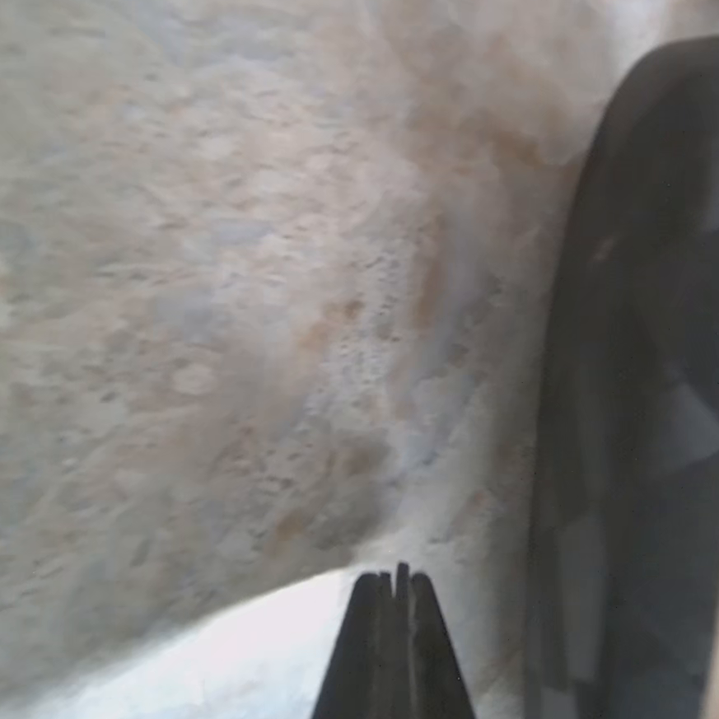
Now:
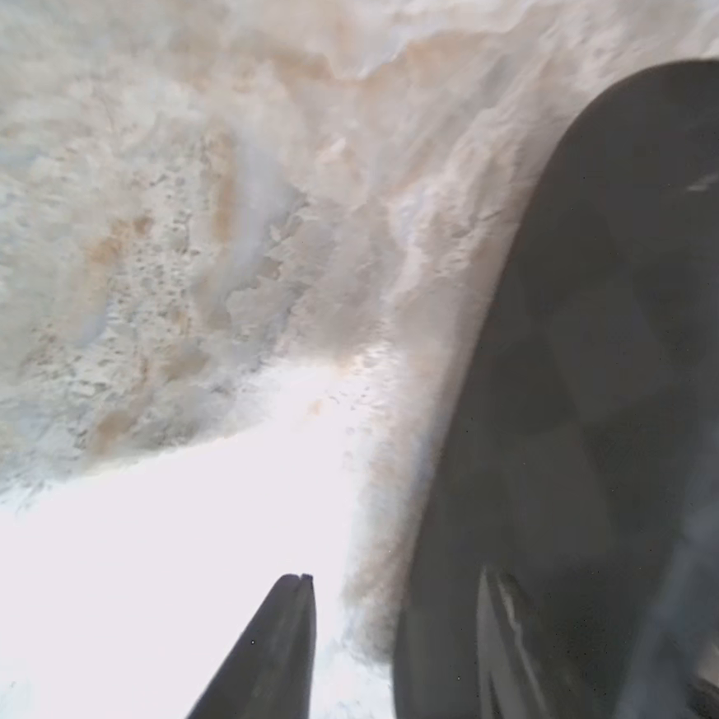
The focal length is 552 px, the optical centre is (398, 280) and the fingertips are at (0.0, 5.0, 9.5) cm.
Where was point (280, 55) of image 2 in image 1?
[500, 137]
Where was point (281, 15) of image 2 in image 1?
[506, 96]
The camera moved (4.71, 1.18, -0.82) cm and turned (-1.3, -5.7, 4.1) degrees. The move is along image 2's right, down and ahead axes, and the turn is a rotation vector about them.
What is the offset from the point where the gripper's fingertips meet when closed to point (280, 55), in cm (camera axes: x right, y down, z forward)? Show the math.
Same point in image 1: (500, 137)
Lens distortion: small
With the camera's turn undone = (500, 137) rotated by (1.3, 5.7, -4.1) degrees = (547, 111)
Shift in x = 547 − 280 = 267 px
Pixels from centre = 547 − 398 = 149 px
Depth = (focal length × move right − pixels from centre × move ahead) / shift = (552 × 4.71 − 149 × (-0.82)) / 267 = (2599.92 − (-122.18)) / 267 = 2722.1 / 267 = 10.2 cm
Right of the camera ≈ -2.2 cm
Down from the camera ≈ -3.9 cm
Offset = (right, down, depth) − fingertips = (-2.2, -3.9, 10.2) − (0.0, 5.0, 9.5) = (-2.2, -8.9, 0.7) cm
Between the fingers? no
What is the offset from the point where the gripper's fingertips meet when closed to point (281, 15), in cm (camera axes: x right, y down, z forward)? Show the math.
Same point in image 1: (506, 96)
Lens distortion: small
With the camera's turn undone = (506, 96) rotated by (1.3, 5.7, -4.1) degrees = (551, 68)
Shift in x = 551 − 281 = 270 px
Pixels from centre = 551 − 398 = 153 px
Depth = (focal length × move right − pixels from centre × move ahead) / shift = (552 × 4.71 − 153 × (-0.82)) / 270 = (2599.92 − (-125.46)) / 270 = 2725.38 / 270 = 10.1 cm
Right of the camera ≈ -2.1 cm
Down from the camera ≈ -4.6 cm
Offset = (right, down, depth) − fingertips = (-2.1, -4.6, 10.1) − (0.0, 5.0, 9.5) = (-2.1, -9.6, 0.6) cm
Between the fingers? no
